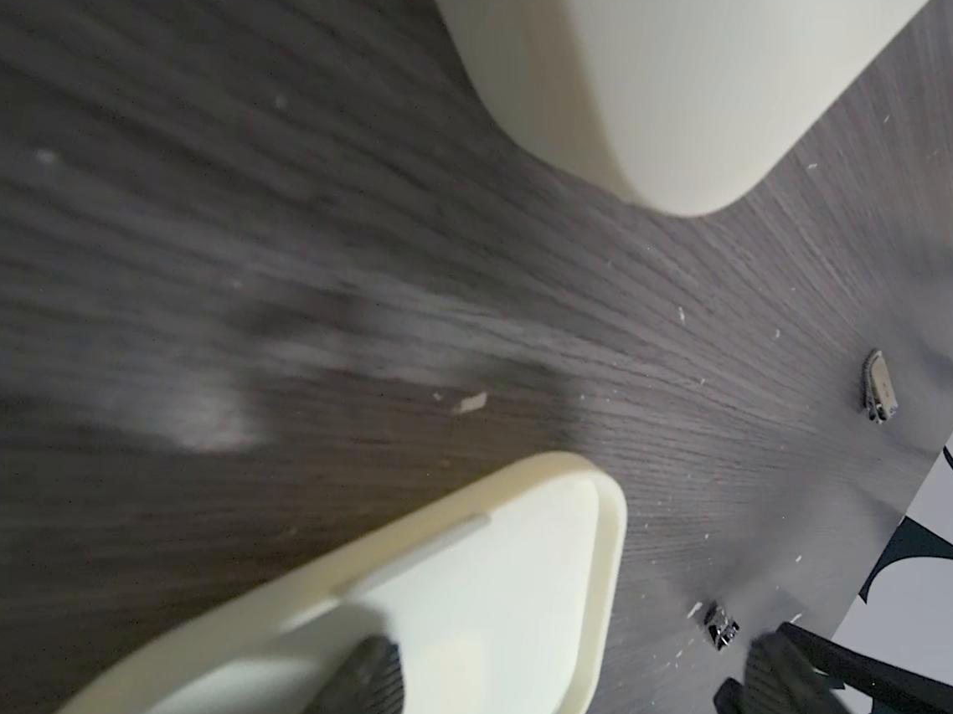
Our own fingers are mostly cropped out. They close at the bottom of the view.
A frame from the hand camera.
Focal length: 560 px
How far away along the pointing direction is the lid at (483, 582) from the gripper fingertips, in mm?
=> 19mm.
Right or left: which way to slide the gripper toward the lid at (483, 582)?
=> Left.
